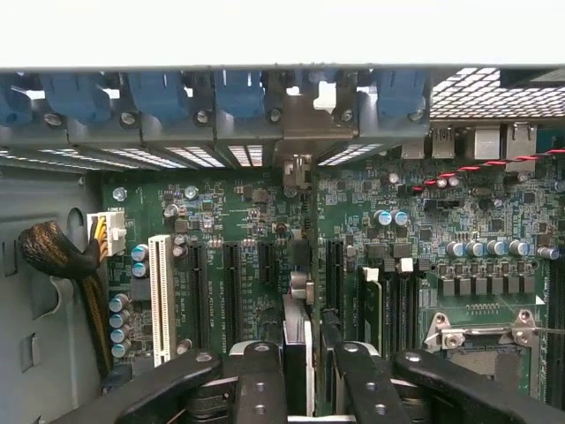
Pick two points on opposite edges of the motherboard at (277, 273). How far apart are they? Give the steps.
True span ≈ 27.5 cm
Edges: (108, 270), (549, 278)
Span in the image = √((549 - 108)² + (278 - 270)²) = 441 px
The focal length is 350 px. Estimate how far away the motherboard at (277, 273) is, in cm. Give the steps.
Depth = focal length · true span / span in the image = 350 · 27.5 / 441 = 21.8 cm
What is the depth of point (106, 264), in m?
0.205
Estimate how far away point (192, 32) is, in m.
0.055
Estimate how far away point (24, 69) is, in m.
0.056
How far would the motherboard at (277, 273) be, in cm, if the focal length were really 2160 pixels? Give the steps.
Depth = focal length · true span / span in the image = 2160 · 27.5 / 441 = 134.7 cm
